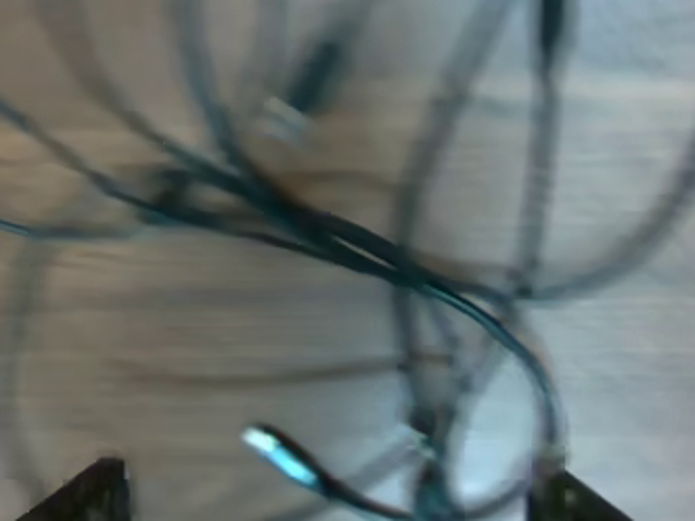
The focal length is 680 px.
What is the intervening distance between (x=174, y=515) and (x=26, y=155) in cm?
17.1

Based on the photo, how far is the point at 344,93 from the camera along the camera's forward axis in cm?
24.9

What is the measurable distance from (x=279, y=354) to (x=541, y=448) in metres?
0.11

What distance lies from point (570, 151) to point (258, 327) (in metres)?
0.14

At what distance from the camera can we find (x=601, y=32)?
0.23 m

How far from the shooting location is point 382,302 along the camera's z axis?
270 millimetres

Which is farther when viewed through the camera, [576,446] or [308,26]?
[576,446]

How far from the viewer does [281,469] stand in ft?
0.97

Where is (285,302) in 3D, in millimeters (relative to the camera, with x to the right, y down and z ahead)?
(-25, 17, 274)

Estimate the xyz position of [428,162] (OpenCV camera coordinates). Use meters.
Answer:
(0.030, -0.036, 0.252)

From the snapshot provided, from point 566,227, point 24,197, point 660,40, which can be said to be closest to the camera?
point 660,40

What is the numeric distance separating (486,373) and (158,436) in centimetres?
14.5

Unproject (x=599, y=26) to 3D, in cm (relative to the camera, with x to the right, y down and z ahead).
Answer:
(8.6, -8.0, 23.3)

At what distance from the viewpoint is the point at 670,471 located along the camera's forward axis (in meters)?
0.28

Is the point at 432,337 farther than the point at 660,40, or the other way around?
the point at 432,337

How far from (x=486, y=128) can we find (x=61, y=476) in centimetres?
24.2

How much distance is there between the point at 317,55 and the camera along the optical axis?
9.69 inches

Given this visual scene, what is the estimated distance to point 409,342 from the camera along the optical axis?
0.896 feet

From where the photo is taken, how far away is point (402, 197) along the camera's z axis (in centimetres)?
25.7

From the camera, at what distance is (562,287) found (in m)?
0.26

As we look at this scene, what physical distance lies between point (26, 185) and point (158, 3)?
0.09 meters

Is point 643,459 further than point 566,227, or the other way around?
point 643,459

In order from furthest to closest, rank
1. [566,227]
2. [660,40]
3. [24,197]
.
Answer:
[24,197] → [566,227] → [660,40]
